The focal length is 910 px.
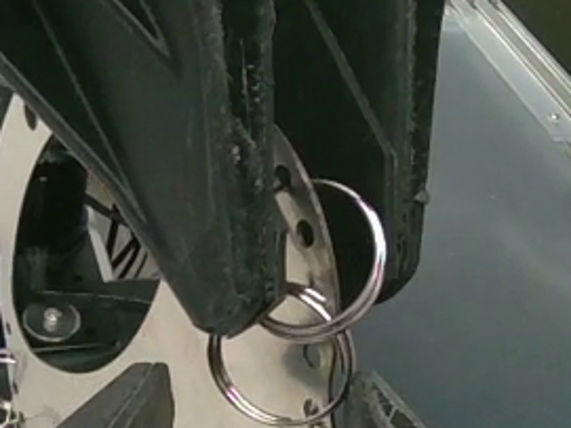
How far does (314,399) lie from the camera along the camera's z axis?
134 millimetres

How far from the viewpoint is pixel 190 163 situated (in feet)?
0.394

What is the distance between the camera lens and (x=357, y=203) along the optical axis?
0.136 meters

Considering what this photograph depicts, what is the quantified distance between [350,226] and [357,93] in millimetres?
20

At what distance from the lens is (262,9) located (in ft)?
0.377

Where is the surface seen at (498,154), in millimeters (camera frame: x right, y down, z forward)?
(176, -48, 763)

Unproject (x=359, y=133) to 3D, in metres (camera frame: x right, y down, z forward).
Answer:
(0.011, -0.012, 0.136)

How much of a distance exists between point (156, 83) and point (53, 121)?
0.022 meters

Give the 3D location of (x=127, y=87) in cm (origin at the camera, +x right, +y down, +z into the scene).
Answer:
(-2.2, -1.7, 12.7)

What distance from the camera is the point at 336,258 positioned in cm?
14.0

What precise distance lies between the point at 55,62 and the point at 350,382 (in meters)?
0.065

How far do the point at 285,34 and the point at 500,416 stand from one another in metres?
0.434

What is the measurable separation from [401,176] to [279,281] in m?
0.026

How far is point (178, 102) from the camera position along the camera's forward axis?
119 mm

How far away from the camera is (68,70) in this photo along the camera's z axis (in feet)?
0.451

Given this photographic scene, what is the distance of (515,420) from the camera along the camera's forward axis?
534 millimetres

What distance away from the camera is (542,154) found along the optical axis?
30.83 inches
